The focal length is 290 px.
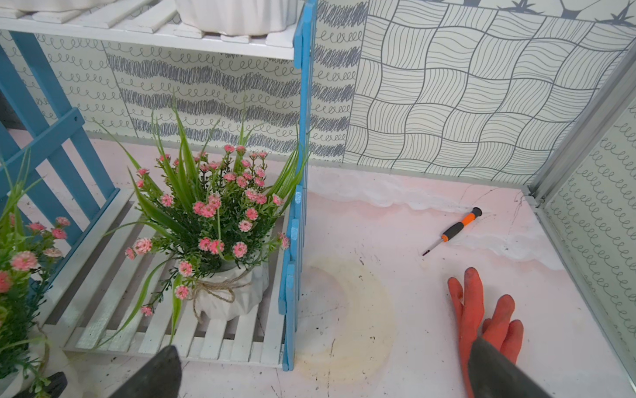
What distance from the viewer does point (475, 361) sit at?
0.298ft

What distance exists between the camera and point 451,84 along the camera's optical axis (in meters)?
0.47

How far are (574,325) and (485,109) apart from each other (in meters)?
0.32

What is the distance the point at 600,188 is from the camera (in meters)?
0.47

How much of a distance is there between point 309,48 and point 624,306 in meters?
0.56

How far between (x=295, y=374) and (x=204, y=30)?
1.018 ft

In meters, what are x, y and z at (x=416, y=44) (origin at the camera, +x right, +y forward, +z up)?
(0.147, 0.434, 0.216)

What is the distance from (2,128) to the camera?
0.28 metres

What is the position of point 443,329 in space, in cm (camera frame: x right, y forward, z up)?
(15.5, 36.5, -14.9)

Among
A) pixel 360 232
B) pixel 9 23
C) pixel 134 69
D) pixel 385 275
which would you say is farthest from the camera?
pixel 134 69

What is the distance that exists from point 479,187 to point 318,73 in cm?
35.5

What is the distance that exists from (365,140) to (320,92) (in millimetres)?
121

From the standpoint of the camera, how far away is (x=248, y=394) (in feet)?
0.99

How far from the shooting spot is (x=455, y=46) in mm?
433

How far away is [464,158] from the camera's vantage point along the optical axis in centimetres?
56.2

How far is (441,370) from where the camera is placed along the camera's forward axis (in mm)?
333

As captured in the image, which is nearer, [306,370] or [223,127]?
[306,370]

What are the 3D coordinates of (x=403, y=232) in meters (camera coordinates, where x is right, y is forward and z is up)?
(0.135, 0.463, -0.048)

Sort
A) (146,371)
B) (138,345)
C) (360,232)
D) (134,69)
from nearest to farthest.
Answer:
(146,371)
(138,345)
(360,232)
(134,69)

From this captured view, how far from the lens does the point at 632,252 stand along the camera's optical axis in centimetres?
42.0

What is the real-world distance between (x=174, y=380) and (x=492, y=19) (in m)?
0.52

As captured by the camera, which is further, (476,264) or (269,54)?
(476,264)

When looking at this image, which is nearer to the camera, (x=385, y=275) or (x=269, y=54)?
(x=269, y=54)
